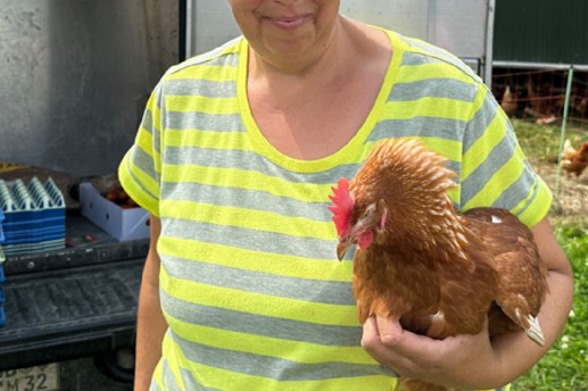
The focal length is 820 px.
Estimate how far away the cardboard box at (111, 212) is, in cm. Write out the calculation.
Endpoints: (78, 197), (149, 235)
True span ≈ 39.2 cm
Span in the image = √((149 - 78)² + (235 - 197)²) = 81 px
Distance from the camera = focal length · true span / span in the image = 820 · 39.2 / 81 = 396.8 cm
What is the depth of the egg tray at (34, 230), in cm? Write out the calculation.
Endpoints: (2, 228), (66, 228)
True span ≈ 27.9 cm
Span in the image = 66 - 2 = 64 px
Distance from the camera = focal length · true span / span in the image = 820 · 27.9 / 64 = 357.5 cm
